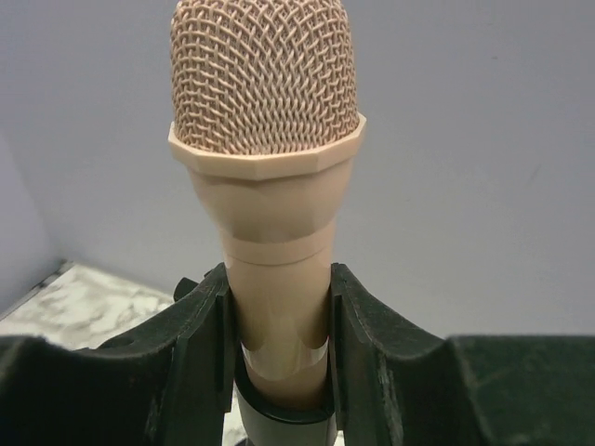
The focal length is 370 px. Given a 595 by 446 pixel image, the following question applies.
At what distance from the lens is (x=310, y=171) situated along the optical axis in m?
0.085

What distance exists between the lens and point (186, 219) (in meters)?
0.479

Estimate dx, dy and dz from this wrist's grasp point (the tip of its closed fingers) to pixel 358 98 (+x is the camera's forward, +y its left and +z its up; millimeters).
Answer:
(162, -56, 128)

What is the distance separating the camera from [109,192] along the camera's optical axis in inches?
20.01

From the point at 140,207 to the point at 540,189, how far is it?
46.3 cm

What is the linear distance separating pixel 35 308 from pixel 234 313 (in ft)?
1.908

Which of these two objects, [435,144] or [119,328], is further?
[119,328]

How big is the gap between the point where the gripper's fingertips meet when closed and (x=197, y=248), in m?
0.379

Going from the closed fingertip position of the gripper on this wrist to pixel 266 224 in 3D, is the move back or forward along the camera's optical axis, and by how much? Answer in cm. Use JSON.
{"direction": "back", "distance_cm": 5.6}

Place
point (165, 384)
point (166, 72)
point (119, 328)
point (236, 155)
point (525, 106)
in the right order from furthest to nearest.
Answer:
point (119, 328) → point (166, 72) → point (525, 106) → point (236, 155) → point (165, 384)

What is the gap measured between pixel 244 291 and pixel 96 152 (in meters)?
0.451

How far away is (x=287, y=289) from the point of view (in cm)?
10.9

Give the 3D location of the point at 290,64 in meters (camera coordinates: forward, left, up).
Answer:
(0.078, 0.002, 0.035)

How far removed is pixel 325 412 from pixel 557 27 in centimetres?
27.6

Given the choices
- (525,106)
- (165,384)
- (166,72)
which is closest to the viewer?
(165,384)

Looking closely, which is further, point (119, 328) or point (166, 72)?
point (119, 328)

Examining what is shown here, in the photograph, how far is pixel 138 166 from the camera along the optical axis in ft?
1.501

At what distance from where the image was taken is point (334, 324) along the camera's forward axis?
0.110 meters

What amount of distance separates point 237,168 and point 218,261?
43.7 centimetres

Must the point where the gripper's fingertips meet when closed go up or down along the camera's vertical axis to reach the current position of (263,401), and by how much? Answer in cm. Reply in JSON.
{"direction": "down", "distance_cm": 4.7}

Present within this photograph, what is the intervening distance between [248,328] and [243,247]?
3.4cm

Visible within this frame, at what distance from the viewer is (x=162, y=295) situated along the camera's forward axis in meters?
0.584

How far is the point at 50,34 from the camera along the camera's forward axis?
39.3 cm

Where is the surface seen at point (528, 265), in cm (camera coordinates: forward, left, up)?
(33.7, -21.3, -3.8)

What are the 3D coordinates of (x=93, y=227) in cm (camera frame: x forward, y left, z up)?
(56.9, 32.5, -0.3)

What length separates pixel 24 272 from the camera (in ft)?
1.961

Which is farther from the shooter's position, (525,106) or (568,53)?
(525,106)
